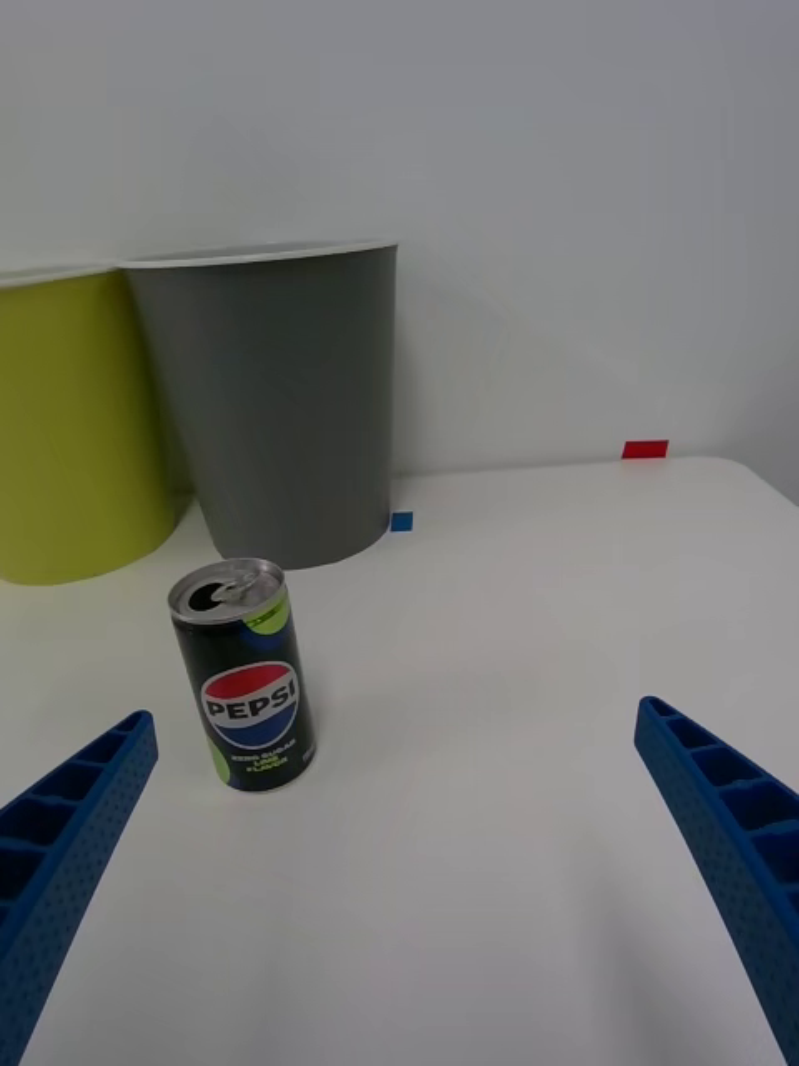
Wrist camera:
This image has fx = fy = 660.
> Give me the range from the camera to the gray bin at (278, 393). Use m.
0.442 m from the camera.
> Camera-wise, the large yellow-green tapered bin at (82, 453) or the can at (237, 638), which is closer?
The can is in front.
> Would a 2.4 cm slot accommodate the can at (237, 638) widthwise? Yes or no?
no
